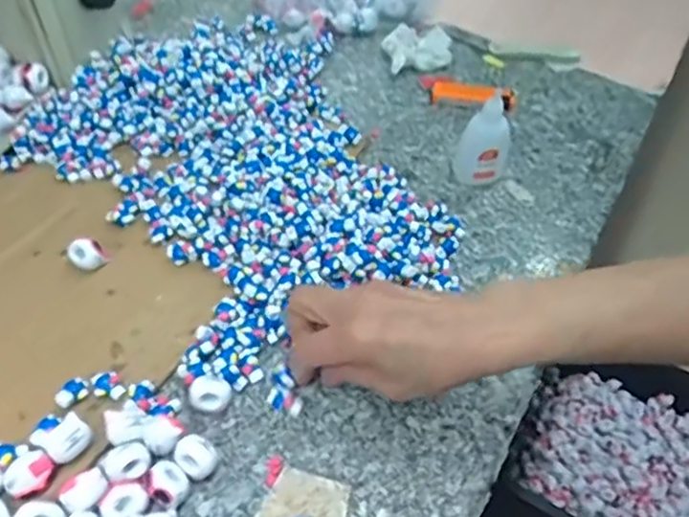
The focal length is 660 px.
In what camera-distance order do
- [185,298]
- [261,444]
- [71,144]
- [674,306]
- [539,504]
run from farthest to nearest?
[539,504], [71,144], [185,298], [261,444], [674,306]

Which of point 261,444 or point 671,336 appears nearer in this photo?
point 671,336

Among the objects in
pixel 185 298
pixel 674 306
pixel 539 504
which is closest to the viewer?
pixel 674 306

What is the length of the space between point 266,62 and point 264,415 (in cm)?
37.5

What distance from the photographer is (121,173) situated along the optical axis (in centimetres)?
55.4

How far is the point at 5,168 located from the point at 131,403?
0.892ft

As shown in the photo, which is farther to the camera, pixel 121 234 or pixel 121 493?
pixel 121 234

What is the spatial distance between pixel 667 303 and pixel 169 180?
38.5 centimetres

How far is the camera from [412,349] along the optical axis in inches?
14.77

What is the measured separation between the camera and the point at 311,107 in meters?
0.641

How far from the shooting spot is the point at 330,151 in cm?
56.3

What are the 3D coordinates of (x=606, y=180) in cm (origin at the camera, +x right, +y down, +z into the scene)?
(23.5, -7.0, 59.2)

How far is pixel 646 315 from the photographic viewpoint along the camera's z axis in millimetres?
360

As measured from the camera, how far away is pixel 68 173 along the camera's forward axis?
1.818 ft

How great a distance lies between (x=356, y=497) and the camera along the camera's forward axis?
0.389 meters

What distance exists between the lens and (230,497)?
38.8cm

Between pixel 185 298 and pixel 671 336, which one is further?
pixel 185 298

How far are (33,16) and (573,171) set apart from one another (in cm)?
48.9

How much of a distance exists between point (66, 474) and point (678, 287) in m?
0.362

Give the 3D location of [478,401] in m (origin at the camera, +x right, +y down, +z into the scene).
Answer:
(0.088, 0.094, 0.434)

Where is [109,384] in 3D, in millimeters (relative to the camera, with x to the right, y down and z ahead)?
(-148, 79, 417)

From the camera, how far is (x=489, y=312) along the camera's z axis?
379mm

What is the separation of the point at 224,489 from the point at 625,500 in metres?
0.870
